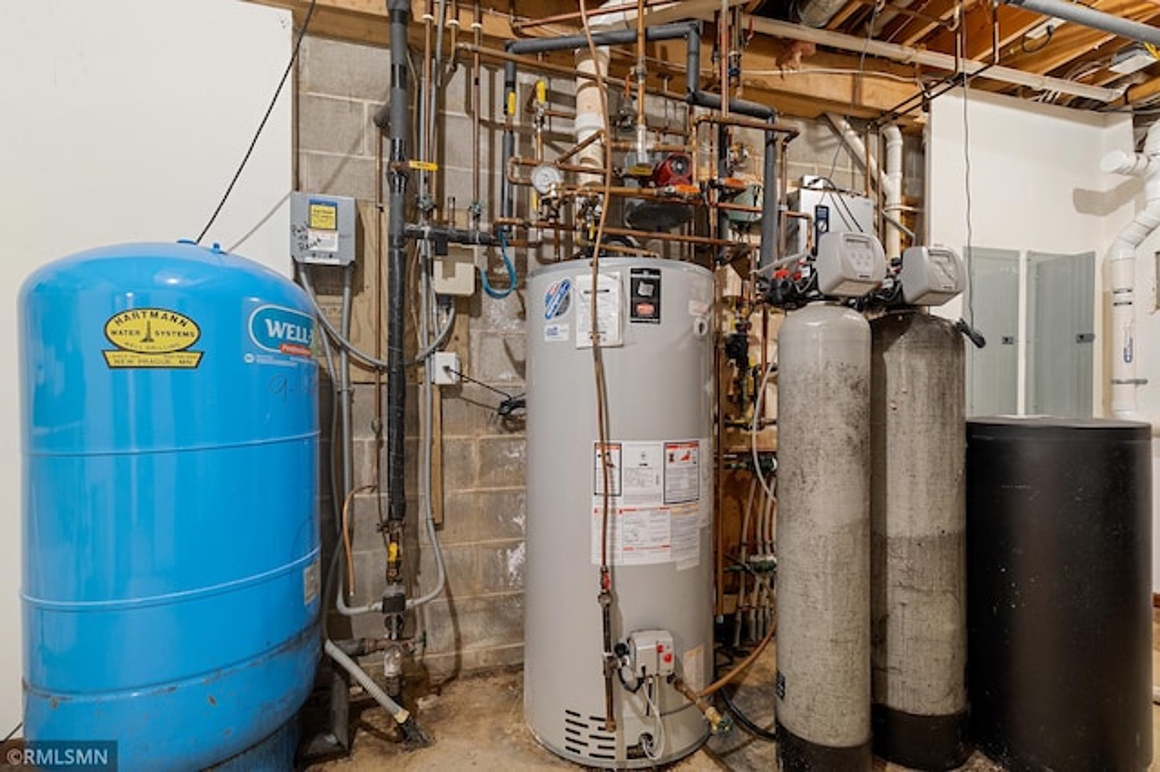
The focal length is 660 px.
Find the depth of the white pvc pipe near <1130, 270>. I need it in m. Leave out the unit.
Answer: 2.48
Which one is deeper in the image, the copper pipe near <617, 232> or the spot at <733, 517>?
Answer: spot at <733, 517>
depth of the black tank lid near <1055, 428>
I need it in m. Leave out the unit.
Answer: 1.45
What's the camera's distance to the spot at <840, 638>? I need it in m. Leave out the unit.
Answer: 1.40
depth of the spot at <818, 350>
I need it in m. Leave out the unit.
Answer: 1.40
